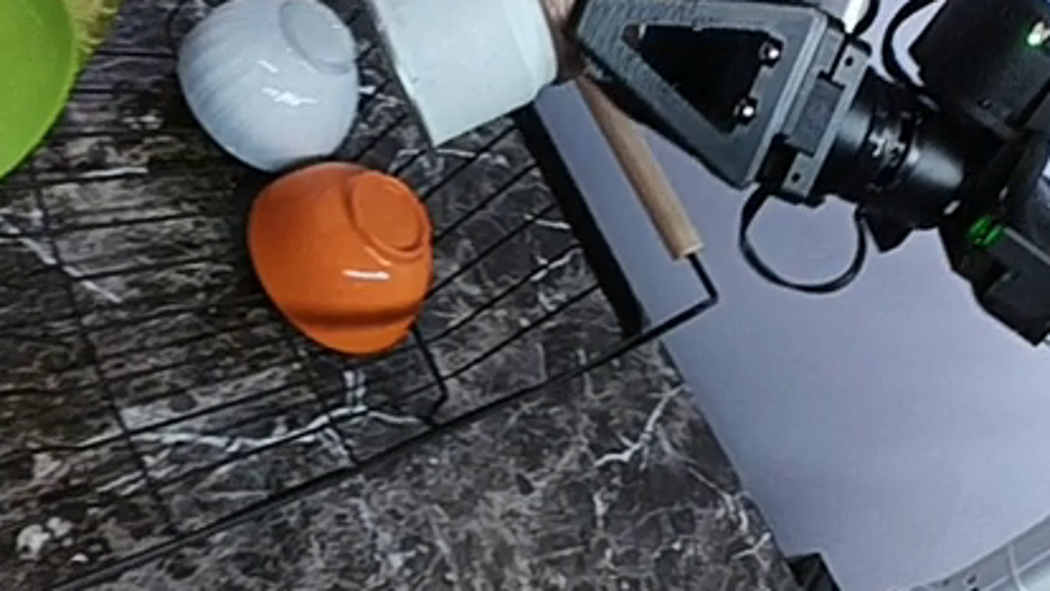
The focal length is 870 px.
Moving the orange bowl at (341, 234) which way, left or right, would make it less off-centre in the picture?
right
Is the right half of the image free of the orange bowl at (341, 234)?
yes
